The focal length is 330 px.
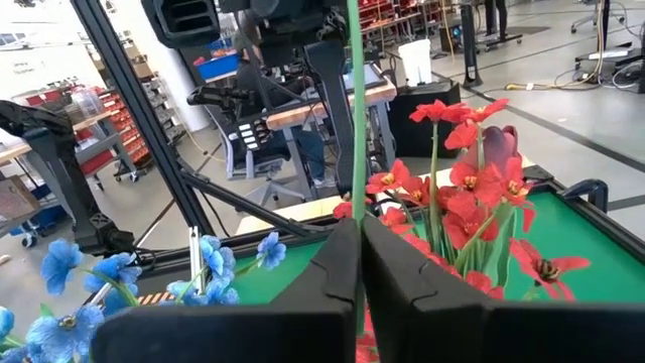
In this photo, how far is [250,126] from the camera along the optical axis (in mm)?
2258

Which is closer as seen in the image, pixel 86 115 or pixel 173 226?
pixel 173 226

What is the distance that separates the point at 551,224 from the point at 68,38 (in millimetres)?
5422

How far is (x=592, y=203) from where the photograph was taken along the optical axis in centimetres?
58.5

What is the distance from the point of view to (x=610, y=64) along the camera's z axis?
305.9cm

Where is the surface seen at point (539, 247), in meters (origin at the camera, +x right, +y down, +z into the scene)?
(0.346, 0.105, 0.524)

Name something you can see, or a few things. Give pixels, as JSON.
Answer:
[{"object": "thin stem", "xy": [355, 206]}]

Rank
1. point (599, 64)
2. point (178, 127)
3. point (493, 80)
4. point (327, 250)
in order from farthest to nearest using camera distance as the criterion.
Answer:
1. point (178, 127)
2. point (493, 80)
3. point (599, 64)
4. point (327, 250)

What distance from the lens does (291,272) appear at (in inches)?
25.59

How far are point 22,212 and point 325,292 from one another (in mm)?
4360

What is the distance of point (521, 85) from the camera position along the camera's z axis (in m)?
3.459

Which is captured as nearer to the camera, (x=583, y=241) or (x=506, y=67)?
(x=583, y=241)

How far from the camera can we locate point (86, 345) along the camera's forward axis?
0.654 feet

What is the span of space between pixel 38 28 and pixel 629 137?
5906 mm

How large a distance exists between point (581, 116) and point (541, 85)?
0.857 m

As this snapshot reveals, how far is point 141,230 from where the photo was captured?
3209 millimetres

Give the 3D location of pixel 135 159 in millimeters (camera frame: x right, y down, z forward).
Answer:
(-2564, -298, 4470)

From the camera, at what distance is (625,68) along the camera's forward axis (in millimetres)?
2919
